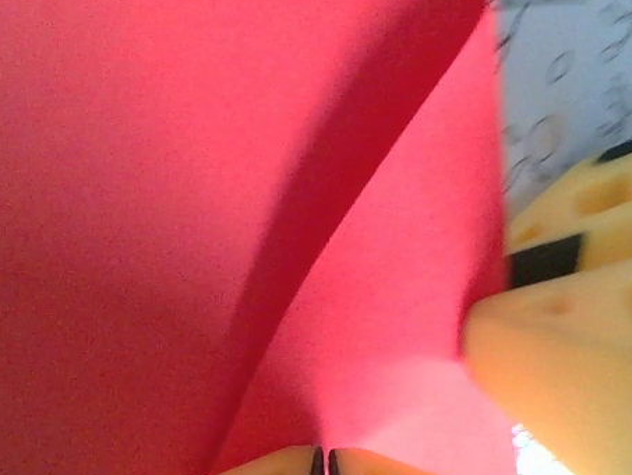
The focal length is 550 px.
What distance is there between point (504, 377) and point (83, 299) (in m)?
0.063

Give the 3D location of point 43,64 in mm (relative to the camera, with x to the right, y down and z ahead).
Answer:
(-30, -19, 61)

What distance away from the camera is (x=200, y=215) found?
0.075m

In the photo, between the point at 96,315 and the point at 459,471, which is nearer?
the point at 96,315

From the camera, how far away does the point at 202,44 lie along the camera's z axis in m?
0.069

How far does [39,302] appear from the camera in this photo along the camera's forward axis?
6.7 cm

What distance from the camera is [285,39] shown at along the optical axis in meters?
0.075

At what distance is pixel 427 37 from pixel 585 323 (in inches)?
1.93

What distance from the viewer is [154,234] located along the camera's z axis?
0.072 meters

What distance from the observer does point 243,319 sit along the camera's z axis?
3.25 inches

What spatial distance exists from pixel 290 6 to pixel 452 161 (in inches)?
1.49

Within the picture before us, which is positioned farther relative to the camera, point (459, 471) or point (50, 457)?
point (459, 471)

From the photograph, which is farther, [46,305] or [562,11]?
[562,11]

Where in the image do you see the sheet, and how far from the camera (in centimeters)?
(74, 215), 6.6 centimeters

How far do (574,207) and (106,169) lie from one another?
81mm

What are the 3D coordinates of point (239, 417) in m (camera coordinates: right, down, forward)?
(-0.013, 0.029, 0.087)

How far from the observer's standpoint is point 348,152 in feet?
0.277

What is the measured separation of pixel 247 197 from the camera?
7.8 cm
